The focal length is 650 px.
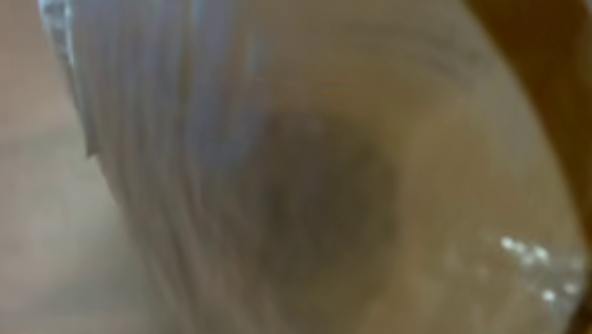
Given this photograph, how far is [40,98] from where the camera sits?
0.367 meters

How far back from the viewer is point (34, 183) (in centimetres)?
36.5

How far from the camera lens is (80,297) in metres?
0.366

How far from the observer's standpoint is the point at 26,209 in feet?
1.192

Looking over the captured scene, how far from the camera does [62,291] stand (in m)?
0.365
